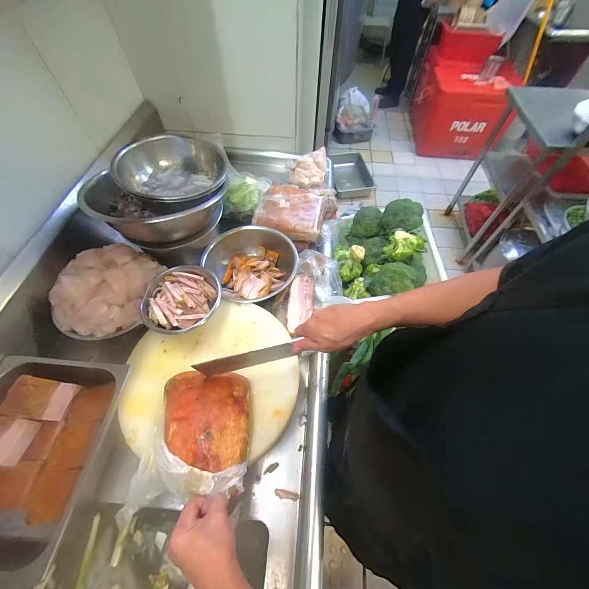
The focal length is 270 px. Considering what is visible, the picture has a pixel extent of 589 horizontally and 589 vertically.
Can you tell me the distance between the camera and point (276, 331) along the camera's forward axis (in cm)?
61.6

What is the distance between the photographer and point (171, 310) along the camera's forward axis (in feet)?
1.890

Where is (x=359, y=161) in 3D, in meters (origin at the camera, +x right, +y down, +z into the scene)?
(0.585, -1.195, 2.407)

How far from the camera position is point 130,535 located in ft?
2.045

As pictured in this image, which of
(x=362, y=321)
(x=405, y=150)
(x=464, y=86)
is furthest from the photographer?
(x=405, y=150)

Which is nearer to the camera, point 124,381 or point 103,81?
point 124,381

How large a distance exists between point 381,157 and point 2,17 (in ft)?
7.943

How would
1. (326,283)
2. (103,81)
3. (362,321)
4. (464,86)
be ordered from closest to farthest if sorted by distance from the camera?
(362,321) < (326,283) < (103,81) < (464,86)

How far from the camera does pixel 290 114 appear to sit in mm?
1243

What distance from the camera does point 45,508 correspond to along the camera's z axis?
1.540 feet

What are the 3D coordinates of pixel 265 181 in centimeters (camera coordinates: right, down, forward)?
(-9.4, -36.6, 86.2)

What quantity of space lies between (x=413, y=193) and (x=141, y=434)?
243.9cm

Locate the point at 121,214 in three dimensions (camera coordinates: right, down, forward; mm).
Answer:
(-417, -193, 643)

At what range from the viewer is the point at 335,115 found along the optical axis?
2450 millimetres

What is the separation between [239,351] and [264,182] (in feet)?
1.831

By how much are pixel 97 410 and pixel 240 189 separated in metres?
0.668

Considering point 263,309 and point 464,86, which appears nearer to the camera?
point 263,309

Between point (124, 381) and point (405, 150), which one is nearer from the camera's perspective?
point (124, 381)

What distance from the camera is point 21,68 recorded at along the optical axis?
78.8 centimetres

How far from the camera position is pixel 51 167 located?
98.7 cm

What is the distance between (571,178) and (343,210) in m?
1.268

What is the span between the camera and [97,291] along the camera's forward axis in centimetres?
58.7

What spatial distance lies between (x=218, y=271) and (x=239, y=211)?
0.206 meters
